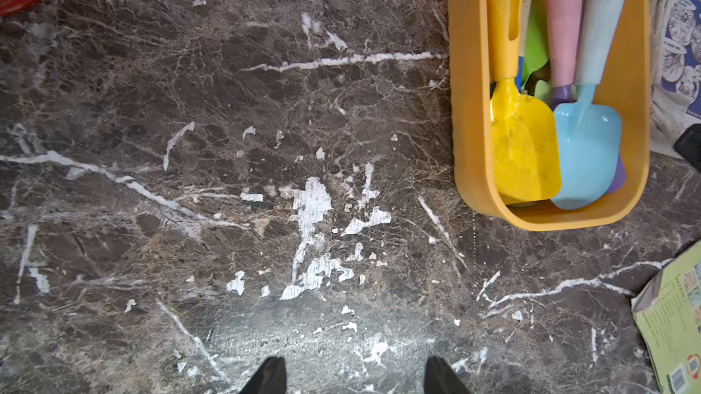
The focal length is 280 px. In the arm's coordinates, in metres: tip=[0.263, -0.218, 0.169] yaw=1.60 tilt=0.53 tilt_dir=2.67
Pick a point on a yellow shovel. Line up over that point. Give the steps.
Yellow shovel: at (522, 117)
Where the gripper would land: (306, 273)
Error right in the image ≈ 0.180 m
Error up in the image ≈ 0.128 m
Image right, in the arm's axes = (cos(yaw), sin(yaw)) = (cos(1.60), sin(1.60)) = (-0.029, 1.000)
Image up, in the arm's axes = (-sin(yaw), cos(yaw)) = (-1.000, -0.029)
Move = error right × image right + error up × image up = 0.180 × (-0.029, 1.000) + 0.128 × (-1.000, -0.029) = (-0.133, 0.176) m
Goal = tip + move = (0.263, -0.218) + (-0.133, 0.176) = (0.130, -0.042) m
Distance to move = √((-0.133)² + 0.176²) = 0.221 m
Lined up before moving (within 0.02 m)? 0.221 ≥ 0.02, so no
